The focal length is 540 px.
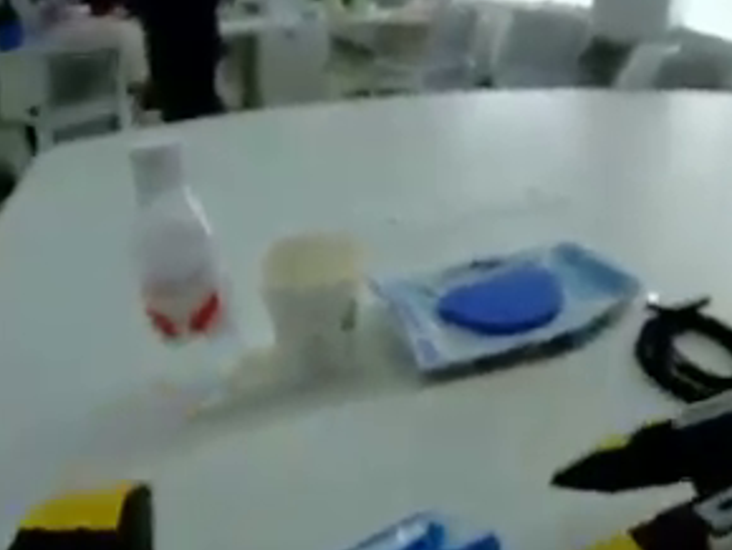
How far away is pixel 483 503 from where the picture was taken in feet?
0.89

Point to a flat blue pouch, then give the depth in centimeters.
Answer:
[503,298], 42.7 centimeters

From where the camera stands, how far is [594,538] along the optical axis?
24.3 cm

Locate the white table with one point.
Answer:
(87,354)

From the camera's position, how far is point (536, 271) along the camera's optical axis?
1.520ft

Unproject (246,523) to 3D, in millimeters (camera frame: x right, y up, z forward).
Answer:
(-70, -135, 268)

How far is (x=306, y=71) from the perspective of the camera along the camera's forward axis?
3.10 m

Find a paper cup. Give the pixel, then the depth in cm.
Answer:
(314, 291), 33.0 cm

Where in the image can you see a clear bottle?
(175,266)

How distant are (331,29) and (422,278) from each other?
3109 mm

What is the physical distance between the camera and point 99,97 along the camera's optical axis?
6.942 ft

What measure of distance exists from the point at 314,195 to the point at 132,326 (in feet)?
0.97

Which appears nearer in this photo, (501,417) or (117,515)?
(117,515)

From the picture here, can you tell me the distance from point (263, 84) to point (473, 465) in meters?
3.06

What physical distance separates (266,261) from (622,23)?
3.19 m

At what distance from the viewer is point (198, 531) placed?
10.32 inches

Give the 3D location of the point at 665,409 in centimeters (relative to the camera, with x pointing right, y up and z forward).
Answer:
(20.2, -9.5, 31.9)

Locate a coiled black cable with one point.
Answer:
(700,349)

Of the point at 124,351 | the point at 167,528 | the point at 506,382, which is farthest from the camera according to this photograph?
the point at 124,351

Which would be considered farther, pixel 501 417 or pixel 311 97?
pixel 311 97

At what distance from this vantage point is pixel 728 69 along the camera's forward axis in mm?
2116

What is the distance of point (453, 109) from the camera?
1035 millimetres
